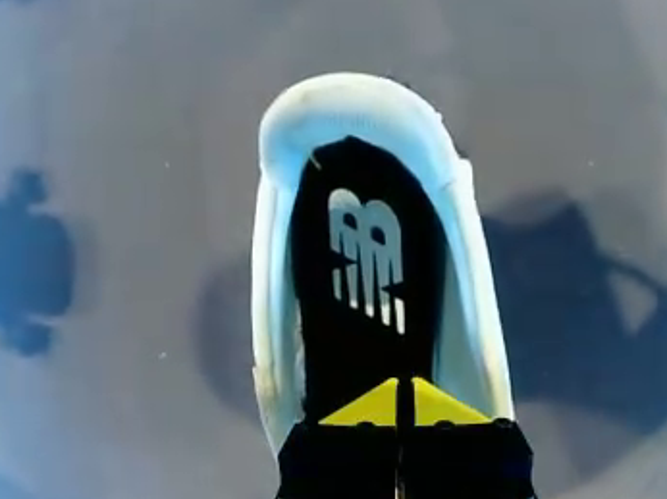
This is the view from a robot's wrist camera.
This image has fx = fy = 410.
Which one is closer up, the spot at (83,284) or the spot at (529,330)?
the spot at (529,330)
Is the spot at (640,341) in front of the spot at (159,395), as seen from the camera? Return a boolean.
true
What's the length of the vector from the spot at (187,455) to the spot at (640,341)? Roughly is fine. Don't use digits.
twenty-eight centimetres
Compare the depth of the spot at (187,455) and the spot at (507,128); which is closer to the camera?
the spot at (507,128)
